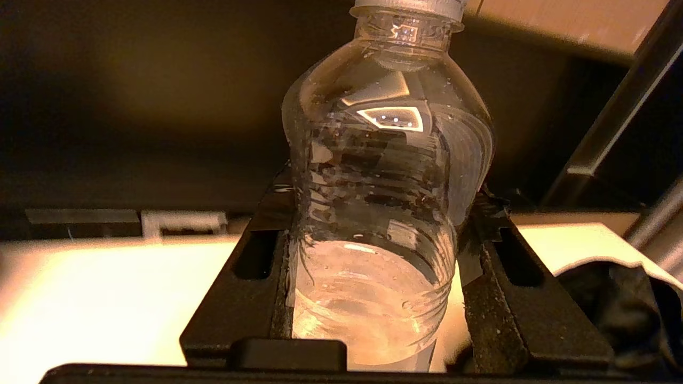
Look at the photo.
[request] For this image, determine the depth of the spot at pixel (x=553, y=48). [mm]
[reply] 444 mm.
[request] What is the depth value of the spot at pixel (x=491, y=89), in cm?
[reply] 46.2 cm.
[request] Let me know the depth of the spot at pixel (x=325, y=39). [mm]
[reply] 358 mm.
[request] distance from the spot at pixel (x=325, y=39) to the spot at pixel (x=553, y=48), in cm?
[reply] 30.8 cm.
